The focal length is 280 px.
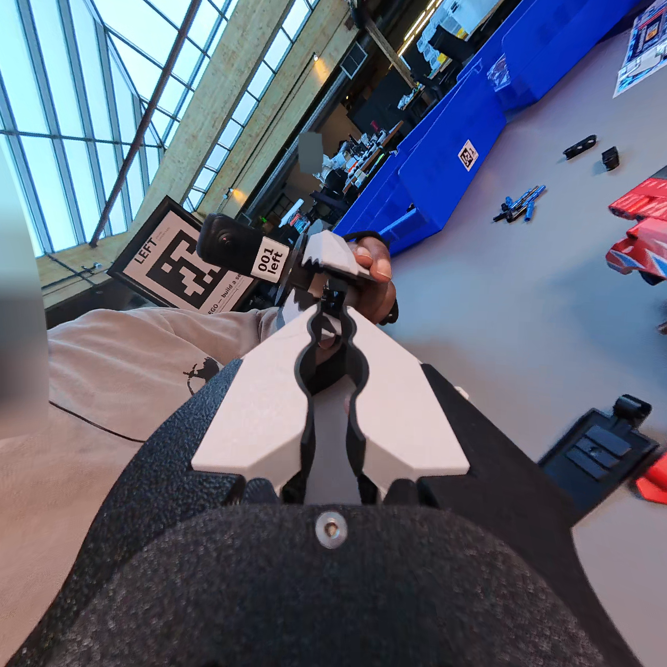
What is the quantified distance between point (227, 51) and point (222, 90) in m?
0.464

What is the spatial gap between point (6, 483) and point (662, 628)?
341 mm

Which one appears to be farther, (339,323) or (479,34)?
(479,34)

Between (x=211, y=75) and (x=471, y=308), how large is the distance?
586.1cm

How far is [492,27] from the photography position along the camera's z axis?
8.073ft

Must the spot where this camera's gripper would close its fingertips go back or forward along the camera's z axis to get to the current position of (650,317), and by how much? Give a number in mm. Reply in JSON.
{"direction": "back", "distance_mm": 18}

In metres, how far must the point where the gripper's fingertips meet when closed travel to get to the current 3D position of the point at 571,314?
0.143

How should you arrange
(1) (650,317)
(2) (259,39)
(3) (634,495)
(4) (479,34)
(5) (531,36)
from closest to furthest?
(3) (634,495) < (1) (650,317) < (5) (531,36) < (4) (479,34) < (2) (259,39)

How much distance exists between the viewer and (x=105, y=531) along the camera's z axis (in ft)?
0.172

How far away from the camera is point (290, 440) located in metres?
0.069

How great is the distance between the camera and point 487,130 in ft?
1.464

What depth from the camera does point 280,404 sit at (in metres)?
0.079

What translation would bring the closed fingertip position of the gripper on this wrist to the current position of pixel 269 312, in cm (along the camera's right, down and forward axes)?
(-10.8, -2.1, 31.5)

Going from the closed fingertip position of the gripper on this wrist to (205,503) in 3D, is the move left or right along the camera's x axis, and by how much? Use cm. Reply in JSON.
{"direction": "left", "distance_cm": 2.6}

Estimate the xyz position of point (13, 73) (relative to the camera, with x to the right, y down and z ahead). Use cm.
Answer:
(-400.7, -325.0, 350.3)

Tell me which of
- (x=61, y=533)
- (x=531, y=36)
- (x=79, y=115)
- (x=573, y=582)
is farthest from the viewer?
(x=79, y=115)

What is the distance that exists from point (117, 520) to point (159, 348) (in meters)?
0.343

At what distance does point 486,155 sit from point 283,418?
1.795 ft

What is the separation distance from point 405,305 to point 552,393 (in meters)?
0.209

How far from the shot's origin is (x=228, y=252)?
0.837 feet

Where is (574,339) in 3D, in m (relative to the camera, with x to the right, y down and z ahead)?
(0.135, 0.003, 0.157)

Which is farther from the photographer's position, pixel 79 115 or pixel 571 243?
pixel 79 115

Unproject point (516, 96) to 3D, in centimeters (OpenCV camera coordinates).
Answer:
(28.5, -37.1, 43.8)

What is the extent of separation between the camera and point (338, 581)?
0.043 m

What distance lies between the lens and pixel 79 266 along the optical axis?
4.908 metres

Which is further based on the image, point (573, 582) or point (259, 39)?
point (259, 39)

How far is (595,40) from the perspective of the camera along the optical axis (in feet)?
1.267
